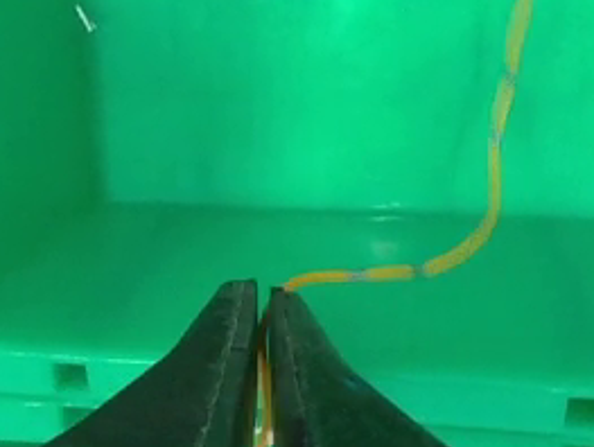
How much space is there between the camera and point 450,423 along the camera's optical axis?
0.149 meters

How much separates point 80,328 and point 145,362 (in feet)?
0.054

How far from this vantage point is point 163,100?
0.714 ft

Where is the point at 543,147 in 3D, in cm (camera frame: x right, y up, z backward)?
(5.7, 1.8, -20.7)

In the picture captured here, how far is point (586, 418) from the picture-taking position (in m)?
0.145

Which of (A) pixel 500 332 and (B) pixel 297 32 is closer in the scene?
(A) pixel 500 332

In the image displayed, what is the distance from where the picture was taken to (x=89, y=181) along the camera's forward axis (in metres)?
0.223

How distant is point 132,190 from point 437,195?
7.7 cm

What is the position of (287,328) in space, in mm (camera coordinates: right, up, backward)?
(-1, -14, -121)

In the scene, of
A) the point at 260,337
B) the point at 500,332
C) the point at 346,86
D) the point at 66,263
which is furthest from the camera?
the point at 346,86

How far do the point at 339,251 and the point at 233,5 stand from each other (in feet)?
0.208

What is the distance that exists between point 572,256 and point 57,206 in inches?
4.54

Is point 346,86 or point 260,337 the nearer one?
point 260,337

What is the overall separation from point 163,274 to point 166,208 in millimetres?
41

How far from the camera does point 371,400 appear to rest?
0.312 ft

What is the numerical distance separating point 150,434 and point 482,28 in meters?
0.144

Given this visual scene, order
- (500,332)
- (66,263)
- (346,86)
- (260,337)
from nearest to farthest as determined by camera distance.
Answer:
(260,337) < (500,332) < (66,263) < (346,86)

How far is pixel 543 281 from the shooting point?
0.583ft

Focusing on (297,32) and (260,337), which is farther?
(297,32)

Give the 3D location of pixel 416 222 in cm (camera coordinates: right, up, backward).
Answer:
(2.8, 0.0, -21.1)

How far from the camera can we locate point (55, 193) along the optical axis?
0.203 meters

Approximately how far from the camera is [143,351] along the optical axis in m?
0.156

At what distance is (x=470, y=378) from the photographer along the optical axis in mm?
146
